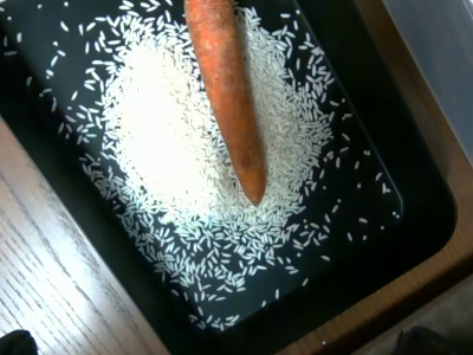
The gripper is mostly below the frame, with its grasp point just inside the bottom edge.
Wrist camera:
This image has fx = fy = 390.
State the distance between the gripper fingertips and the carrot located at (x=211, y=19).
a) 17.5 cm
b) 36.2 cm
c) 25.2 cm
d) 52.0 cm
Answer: a) 17.5 cm
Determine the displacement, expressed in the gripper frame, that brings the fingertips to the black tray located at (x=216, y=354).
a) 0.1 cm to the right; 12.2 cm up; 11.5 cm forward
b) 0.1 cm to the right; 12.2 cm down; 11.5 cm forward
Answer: b) 0.1 cm to the right; 12.2 cm down; 11.5 cm forward
